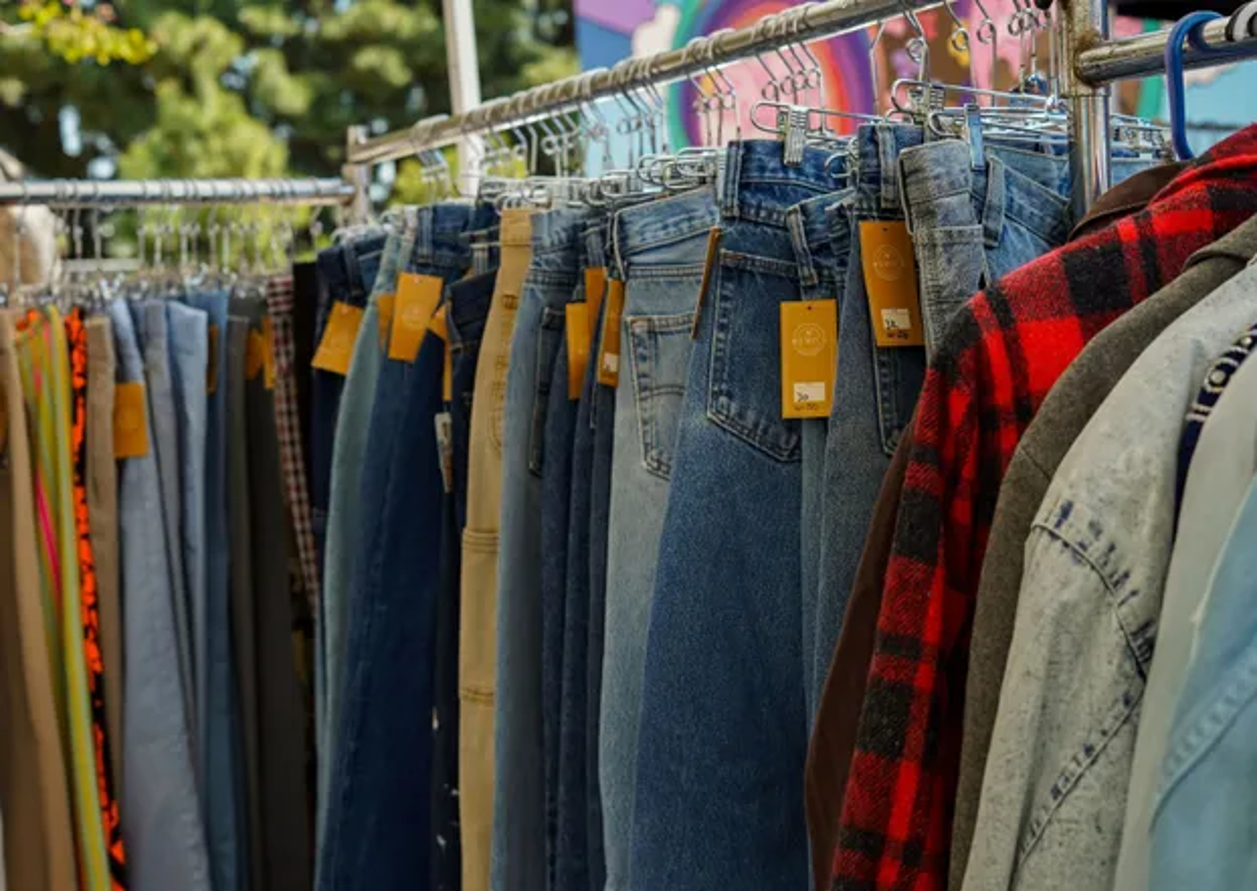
Q: Estimate how far from the lens the blue jeans at (861, 392) is. In m, please.
A: 1.89 metres
Q: Estimate the extra distance from the camera to the jeans at (348, 506) compared with the belt loop at (993, 203). In m, please.
A: 0.80 metres
Q: What's the range from the camera to the light wash jeans at (190, 459) (m)?
A: 2.91 metres
Q: For my depth test, please say which of the point at (1165, 382) and the hang tag with text at (892, 283) is the farther object.
A: the hang tag with text at (892, 283)
Q: Could you estimate how far the point at (393, 423) is from the camera (m)?
A: 2.60 metres
Q: How far apart are the point at (1165, 382) and the hang tag with text at (892, 283) in real space, point to point (m)?
A: 0.40 metres
Q: distance from camera to the point at (1108, 572) (m)?
A: 1.54 metres
